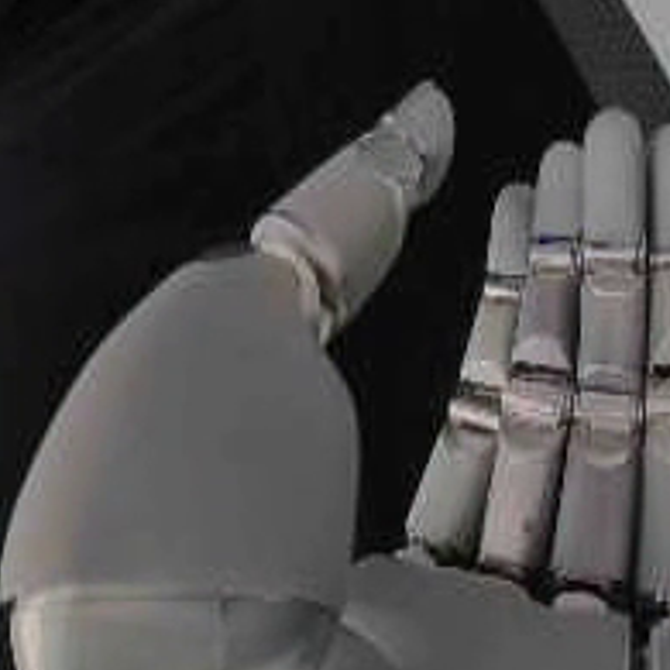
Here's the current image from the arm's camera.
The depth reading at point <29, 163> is 114.7 cm.
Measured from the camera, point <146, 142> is 98.9 cm away.
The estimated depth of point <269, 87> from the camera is 90.4 cm.
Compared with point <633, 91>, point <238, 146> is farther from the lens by 64.6 cm.
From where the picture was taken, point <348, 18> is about 88.3 cm away.
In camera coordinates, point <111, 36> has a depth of 114.0 cm.
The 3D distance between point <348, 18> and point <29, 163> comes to 94.8 cm.
